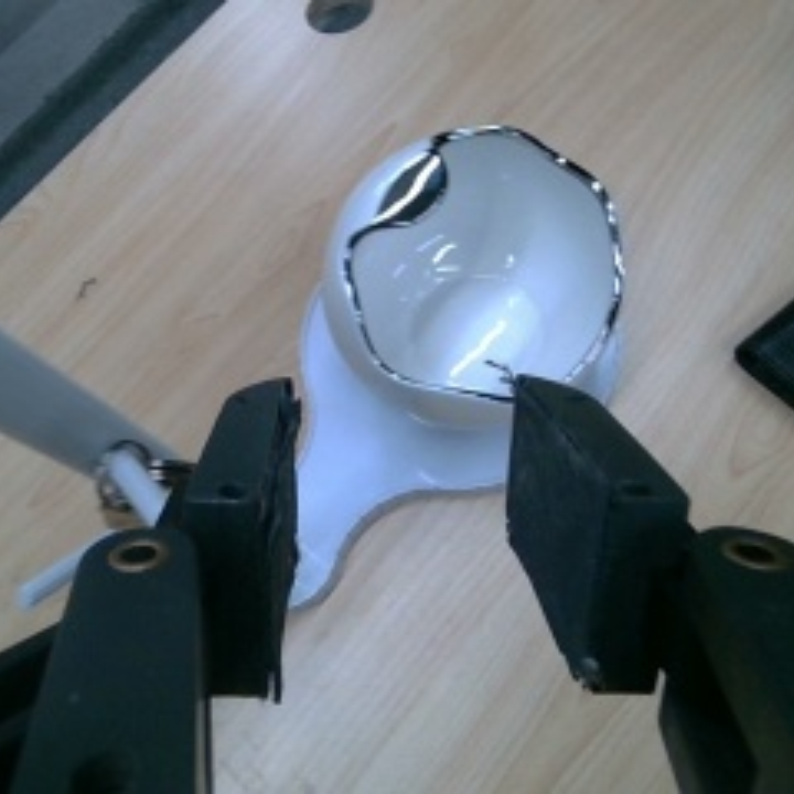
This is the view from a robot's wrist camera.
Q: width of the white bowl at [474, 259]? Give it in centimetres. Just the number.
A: 13.1
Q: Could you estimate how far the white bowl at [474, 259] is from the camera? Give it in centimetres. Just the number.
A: 38.3
